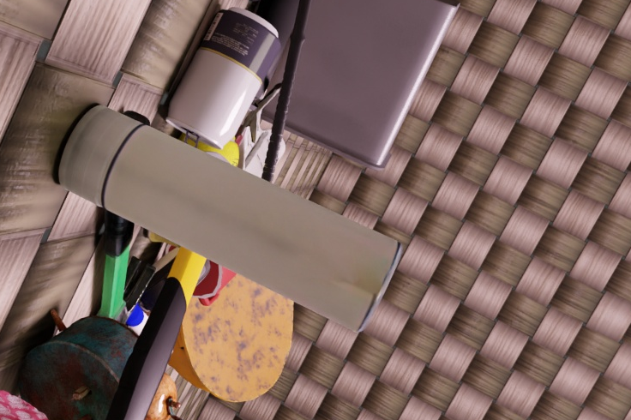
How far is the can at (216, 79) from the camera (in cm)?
69.8
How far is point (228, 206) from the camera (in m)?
0.50
